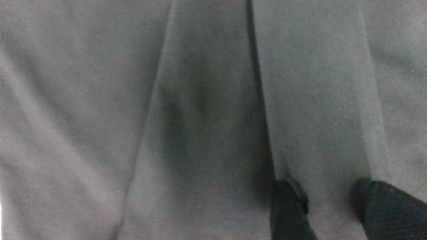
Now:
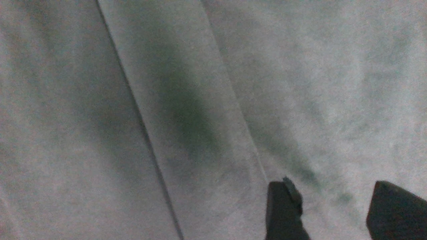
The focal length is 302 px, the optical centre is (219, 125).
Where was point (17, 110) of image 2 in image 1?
[160, 184]
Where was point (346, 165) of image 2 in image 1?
out of view
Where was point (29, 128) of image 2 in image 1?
[168, 205]
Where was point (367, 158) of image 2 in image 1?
out of view
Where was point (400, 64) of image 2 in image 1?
out of view
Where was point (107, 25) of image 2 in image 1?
[266, 107]
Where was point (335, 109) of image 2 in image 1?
out of view
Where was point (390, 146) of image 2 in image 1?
out of view
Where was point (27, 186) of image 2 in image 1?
out of view
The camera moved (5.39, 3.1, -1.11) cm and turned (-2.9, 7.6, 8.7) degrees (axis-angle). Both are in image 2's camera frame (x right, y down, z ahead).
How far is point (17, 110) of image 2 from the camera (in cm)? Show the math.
In image 1: (160, 184)
Lens distortion: small
With the camera's turn undone = (160, 184) rotated by (2.9, -7.6, -8.7) degrees = (127, 182)
Disparity in x = 127 − 17 = 110 px
Pixels from centre = 127 − 219 = -92 px
Depth = (focal length × move right − pixels from centre × move ahead) / disparity = (302 × 5.39 − (-92) × (-1.11)) / 110 = (1627.78 − 102.12) / 110 = 1525.66 / 110 = 13.9 cm
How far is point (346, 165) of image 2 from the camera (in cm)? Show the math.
In image 1: out of view, so can't triangulate
Depth ≈ 16.7 cm
